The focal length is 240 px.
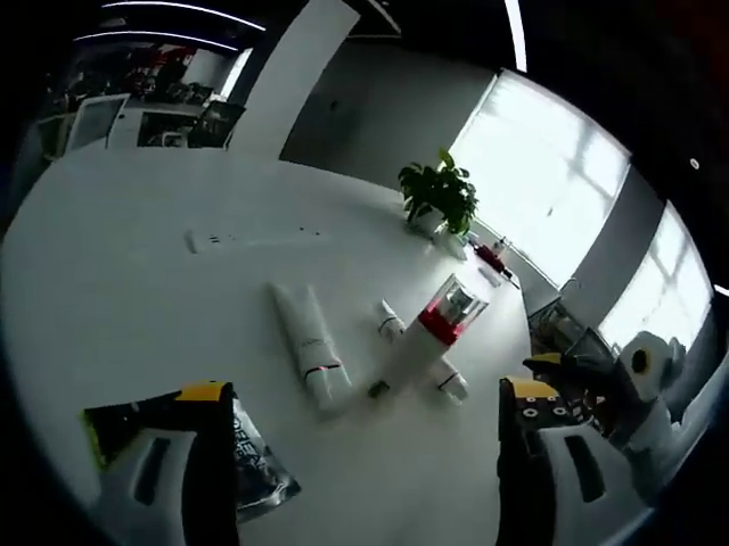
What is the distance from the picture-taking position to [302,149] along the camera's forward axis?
3267 mm

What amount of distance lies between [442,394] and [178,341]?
32.9cm

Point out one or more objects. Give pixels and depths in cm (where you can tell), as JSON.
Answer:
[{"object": "white desk", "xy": [125, 286]}, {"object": "smaller tube", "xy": [390, 321], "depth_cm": 33.2}]

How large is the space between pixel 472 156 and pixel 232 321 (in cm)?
265.6

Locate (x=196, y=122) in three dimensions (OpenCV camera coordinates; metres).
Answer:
(-1.554, -1.364, 1.418)

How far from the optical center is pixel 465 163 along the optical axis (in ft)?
7.333

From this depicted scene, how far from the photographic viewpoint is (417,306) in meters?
0.461

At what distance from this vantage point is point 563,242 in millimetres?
1784

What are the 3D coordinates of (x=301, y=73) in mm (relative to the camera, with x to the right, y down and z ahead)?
(-773, -2294, 1960)

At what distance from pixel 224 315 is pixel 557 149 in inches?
111.46

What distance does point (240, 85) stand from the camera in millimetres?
1823

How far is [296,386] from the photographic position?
21.3 centimetres

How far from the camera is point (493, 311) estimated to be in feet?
2.222

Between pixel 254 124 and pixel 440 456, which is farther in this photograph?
pixel 254 124

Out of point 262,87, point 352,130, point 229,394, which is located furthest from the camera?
point 352,130

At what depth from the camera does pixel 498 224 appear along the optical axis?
2.157 meters

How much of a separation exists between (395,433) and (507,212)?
2450 millimetres

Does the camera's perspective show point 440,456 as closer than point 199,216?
Yes
